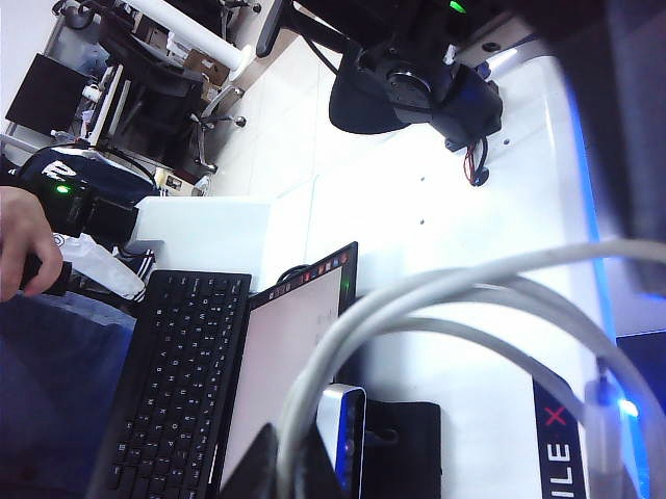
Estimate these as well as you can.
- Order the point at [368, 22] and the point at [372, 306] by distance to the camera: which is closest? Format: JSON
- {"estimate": "point at [372, 306]"}
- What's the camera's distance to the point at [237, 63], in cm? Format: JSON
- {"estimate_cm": 389.7}
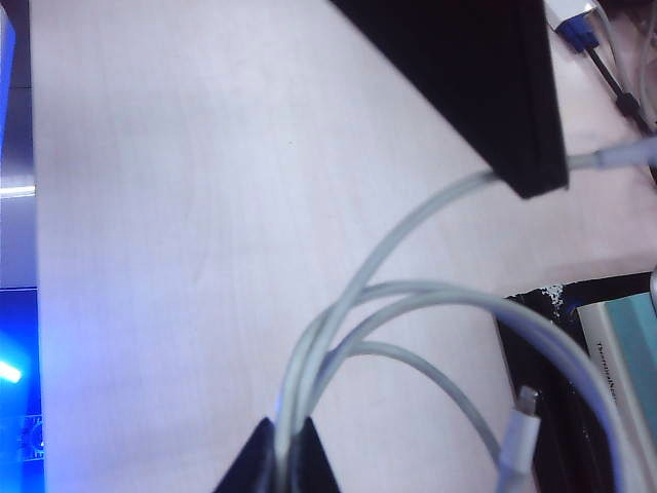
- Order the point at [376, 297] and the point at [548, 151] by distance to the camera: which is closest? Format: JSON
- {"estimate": "point at [548, 151]"}
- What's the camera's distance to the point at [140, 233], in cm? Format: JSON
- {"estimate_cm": 33.4}
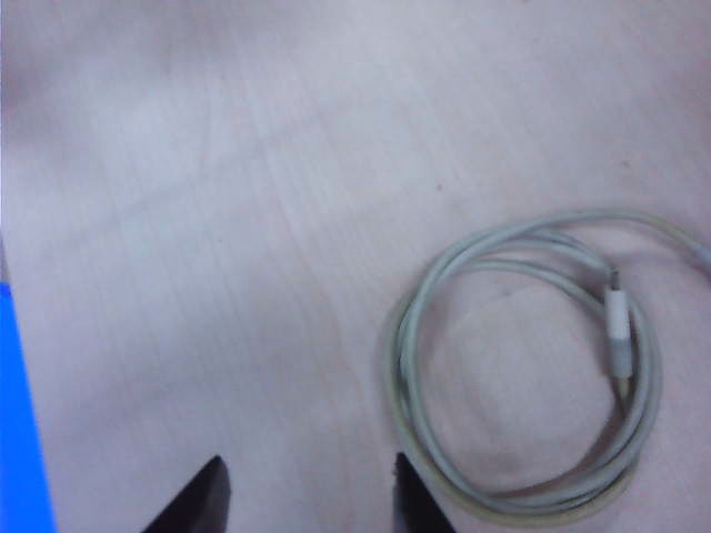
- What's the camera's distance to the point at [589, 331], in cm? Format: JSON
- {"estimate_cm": 16.4}
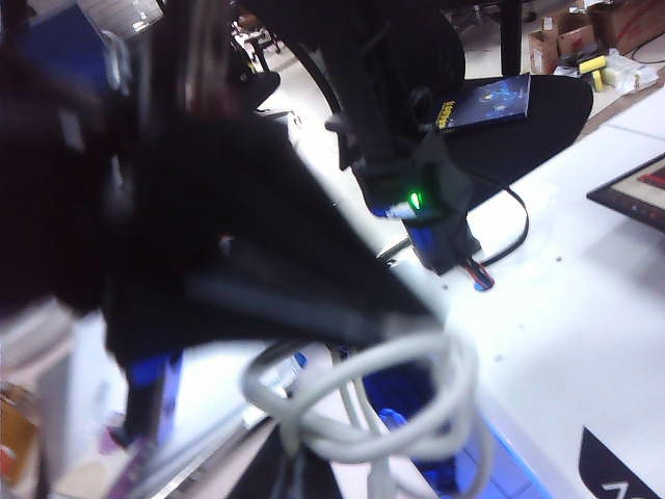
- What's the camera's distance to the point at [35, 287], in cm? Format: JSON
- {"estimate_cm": 12.7}
